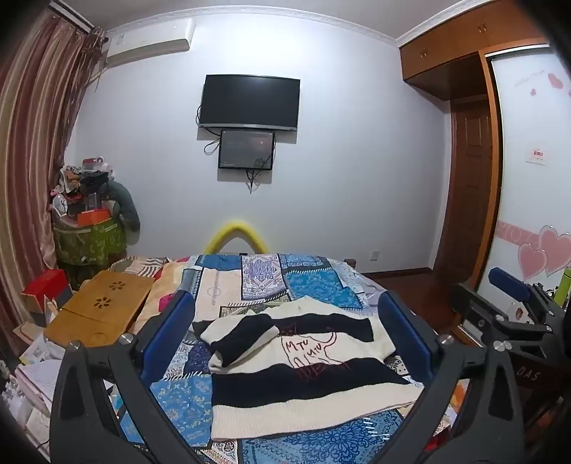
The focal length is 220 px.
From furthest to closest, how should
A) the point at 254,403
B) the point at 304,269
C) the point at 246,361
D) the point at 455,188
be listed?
the point at 455,188 > the point at 304,269 > the point at 246,361 > the point at 254,403

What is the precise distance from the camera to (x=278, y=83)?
139.5cm

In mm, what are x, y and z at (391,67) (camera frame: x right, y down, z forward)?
(1039, -1605, 1527)

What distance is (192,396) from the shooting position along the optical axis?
0.299 metres

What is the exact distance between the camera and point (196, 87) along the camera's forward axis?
53.20 inches

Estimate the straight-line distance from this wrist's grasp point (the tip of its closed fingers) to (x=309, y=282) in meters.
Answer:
0.766

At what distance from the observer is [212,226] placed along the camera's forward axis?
1.667 m

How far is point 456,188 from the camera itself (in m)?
1.753

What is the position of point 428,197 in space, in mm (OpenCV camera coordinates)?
(1501, -352, 1957)

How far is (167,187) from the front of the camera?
1.523m

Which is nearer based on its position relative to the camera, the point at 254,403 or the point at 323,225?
the point at 254,403

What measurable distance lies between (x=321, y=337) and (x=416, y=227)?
2.042 meters

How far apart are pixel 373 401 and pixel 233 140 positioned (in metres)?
1.601

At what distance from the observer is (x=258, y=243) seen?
173.2 cm

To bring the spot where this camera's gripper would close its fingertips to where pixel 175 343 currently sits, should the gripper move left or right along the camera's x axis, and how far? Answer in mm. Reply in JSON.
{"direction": "left", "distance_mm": 56}

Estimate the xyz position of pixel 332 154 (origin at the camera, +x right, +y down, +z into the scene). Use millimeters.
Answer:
(372, -618, 1678)

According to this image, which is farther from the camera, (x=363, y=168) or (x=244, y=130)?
(x=363, y=168)

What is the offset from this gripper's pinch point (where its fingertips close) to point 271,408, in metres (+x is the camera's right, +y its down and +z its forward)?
(-0.021, 0.233, 0.119)

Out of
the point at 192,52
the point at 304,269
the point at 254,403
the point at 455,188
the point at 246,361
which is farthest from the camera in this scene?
the point at 455,188

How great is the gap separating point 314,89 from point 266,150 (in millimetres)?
673

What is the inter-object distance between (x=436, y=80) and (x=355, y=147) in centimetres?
113.3

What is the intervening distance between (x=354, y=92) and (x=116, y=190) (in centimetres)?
207.0

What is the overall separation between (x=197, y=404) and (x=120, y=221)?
1.676 m

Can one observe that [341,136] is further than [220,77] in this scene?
Yes

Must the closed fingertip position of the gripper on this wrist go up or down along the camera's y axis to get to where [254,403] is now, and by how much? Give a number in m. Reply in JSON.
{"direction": "down", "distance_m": 0.234}

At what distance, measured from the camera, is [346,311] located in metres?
0.621

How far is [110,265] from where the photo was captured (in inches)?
38.46
